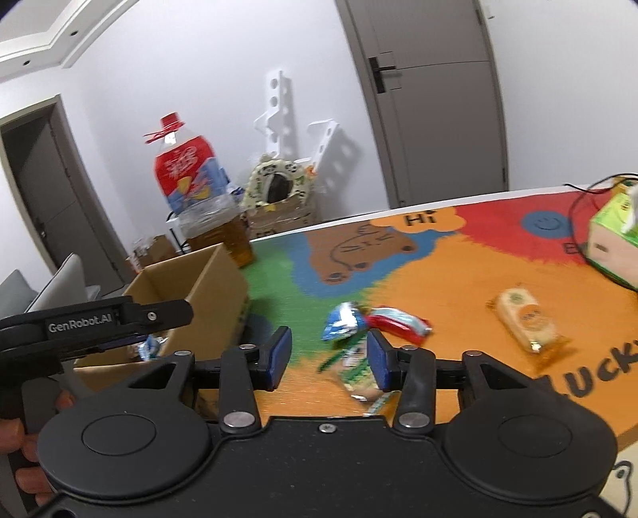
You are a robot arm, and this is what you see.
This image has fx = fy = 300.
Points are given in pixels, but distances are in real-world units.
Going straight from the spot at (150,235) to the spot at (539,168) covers 2954 mm.
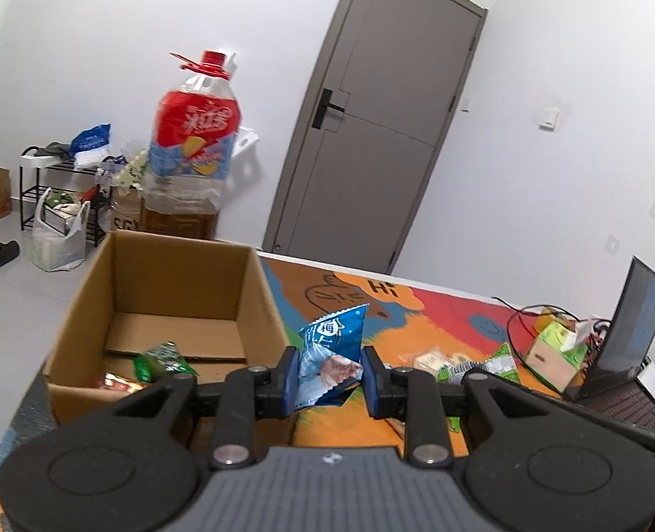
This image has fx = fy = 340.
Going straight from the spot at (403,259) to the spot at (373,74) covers 1150 mm.
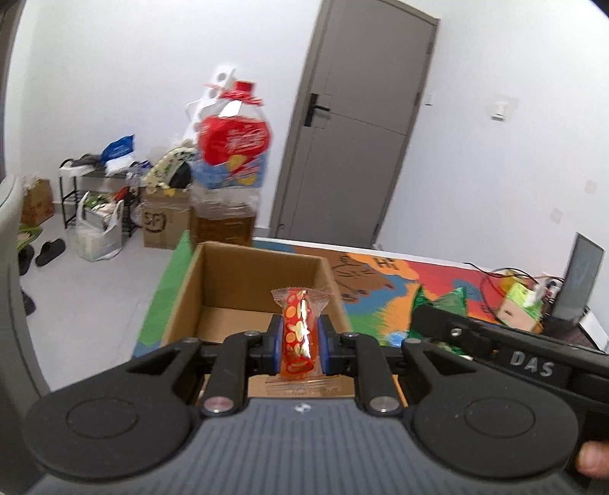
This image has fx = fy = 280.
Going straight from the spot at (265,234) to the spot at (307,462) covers 2077 mm.
